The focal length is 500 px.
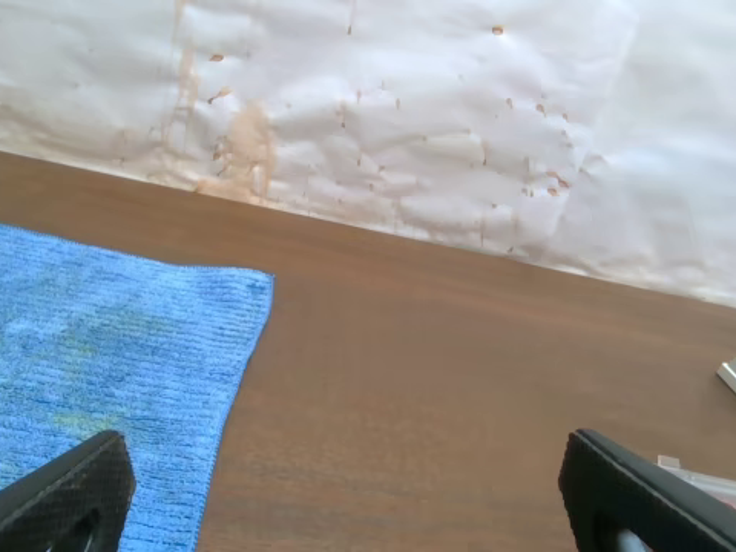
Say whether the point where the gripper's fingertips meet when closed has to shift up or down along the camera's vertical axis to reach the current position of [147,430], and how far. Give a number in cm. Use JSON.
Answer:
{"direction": "down", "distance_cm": 5.6}

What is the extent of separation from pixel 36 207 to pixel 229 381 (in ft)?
1.029

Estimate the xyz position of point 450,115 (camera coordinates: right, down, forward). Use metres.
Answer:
(0.092, -0.182, 0.572)

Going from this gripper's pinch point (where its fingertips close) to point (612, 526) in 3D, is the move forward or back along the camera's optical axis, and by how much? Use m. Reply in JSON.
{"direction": "back", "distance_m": 0.020}

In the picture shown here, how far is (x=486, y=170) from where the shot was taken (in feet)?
1.970

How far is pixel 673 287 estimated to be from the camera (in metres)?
0.678

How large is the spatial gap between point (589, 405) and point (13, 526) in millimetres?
430

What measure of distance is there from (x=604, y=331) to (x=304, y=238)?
1.102ft

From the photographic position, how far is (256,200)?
0.610 meters

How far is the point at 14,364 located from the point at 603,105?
0.611 metres

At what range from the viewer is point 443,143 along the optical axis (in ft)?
1.921

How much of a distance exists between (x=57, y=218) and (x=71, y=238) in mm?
43

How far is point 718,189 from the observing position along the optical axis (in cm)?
62.2

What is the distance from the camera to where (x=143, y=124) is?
0.566 m

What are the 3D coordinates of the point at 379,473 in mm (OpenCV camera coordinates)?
(7, 122, 308)

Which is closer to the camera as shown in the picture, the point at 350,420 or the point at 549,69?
the point at 350,420

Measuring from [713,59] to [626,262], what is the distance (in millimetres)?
243

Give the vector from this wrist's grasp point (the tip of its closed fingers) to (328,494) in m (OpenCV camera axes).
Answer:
(-0.016, 0.090, 0.189)

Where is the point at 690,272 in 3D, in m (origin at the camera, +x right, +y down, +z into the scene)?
(0.417, -0.005, 0.669)

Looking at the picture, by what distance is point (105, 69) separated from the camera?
0.539m

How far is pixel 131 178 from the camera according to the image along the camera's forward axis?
591 millimetres

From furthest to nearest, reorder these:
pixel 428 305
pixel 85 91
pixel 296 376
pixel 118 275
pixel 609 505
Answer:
pixel 85 91, pixel 428 305, pixel 118 275, pixel 296 376, pixel 609 505

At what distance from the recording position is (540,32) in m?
0.538

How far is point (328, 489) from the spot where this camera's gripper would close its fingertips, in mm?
211

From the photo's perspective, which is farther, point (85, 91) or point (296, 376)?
point (85, 91)

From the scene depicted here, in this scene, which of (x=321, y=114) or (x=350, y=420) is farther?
(x=321, y=114)

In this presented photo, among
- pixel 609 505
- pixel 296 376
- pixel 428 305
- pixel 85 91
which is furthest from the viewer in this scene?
pixel 85 91
